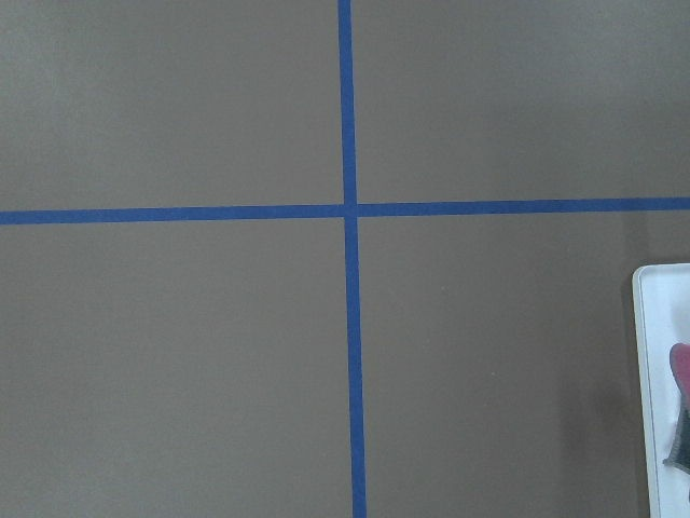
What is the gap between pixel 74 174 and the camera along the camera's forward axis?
1.240 ft

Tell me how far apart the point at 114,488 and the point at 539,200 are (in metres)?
0.385

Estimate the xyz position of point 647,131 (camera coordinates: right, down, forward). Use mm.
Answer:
(239, -104, 397)

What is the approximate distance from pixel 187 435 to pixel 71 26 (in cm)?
32.4

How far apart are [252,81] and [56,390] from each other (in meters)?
0.273

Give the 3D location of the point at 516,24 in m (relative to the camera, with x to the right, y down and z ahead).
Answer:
(0.136, -0.189, 0.398)

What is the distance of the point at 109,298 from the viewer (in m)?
0.373

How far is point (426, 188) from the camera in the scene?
15.25 inches

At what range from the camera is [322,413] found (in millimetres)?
374

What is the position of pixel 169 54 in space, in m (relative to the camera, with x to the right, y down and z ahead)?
(-0.135, -0.160, 0.386)

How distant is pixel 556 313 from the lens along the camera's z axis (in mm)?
385

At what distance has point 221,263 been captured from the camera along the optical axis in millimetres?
378

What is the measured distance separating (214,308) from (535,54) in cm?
31.9

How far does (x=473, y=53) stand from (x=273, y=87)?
0.525ft

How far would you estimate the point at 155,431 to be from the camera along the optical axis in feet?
1.209

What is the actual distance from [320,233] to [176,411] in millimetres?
170

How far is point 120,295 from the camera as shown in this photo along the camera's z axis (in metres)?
0.374

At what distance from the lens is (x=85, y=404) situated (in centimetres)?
36.8
